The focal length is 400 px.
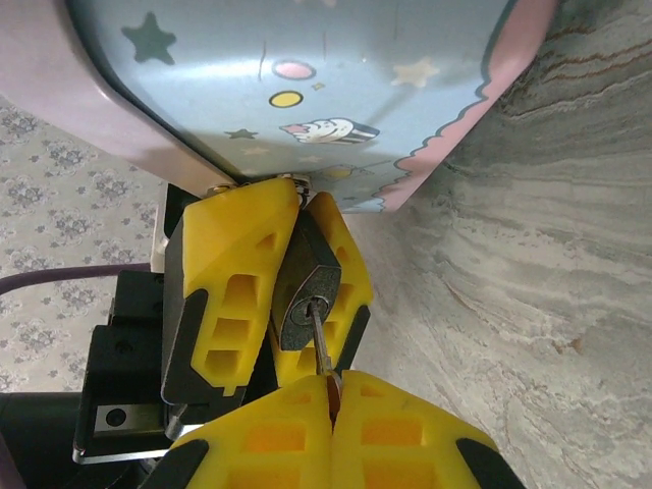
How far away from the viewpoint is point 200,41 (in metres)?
0.057

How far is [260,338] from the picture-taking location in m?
0.118

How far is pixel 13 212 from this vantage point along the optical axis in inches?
24.71

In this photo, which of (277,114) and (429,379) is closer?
(277,114)

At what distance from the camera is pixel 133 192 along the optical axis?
667mm

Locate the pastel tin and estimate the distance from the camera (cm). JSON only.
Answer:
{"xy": [306, 82], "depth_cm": 6.6}

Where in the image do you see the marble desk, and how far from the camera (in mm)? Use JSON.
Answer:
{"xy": [551, 255], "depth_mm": 120}

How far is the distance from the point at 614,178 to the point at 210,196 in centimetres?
11.1

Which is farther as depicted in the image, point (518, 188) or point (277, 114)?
point (518, 188)

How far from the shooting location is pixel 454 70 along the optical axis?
0.216ft

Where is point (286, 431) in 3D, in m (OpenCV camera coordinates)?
(-0.007, 0.034, 0.072)

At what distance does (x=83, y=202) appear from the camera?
2.132ft

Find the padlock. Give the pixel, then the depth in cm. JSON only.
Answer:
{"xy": [304, 290], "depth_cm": 10.5}

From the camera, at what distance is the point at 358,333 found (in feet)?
0.445

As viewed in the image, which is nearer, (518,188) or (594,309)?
(594,309)

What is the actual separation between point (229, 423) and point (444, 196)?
140 mm

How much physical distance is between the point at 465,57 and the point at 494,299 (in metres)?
0.109

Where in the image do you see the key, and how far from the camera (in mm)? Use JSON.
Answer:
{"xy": [322, 352], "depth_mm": 101}

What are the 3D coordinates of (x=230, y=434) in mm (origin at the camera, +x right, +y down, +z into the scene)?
(-16, 32, 66)

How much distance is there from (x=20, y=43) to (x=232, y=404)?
10.7 centimetres

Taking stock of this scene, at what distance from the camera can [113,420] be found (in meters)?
0.132
